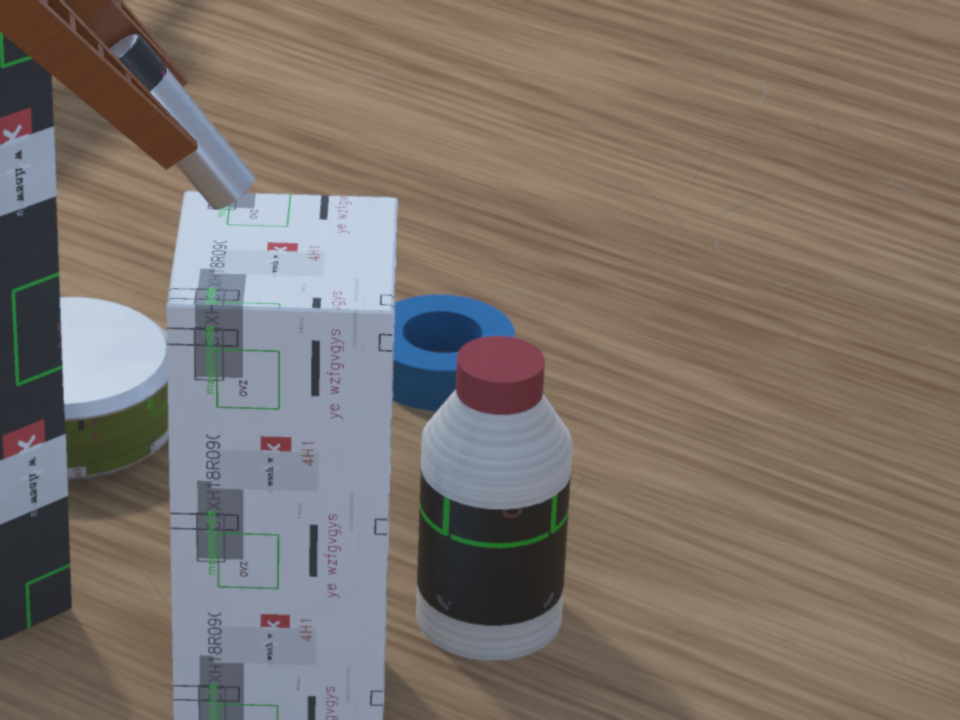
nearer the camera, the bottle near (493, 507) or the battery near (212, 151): the battery
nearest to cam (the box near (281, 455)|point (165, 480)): the box near (281, 455)
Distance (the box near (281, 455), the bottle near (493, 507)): 121mm
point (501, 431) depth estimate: 1082mm
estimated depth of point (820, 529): 1198mm
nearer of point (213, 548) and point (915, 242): point (213, 548)
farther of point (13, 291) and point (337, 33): point (337, 33)
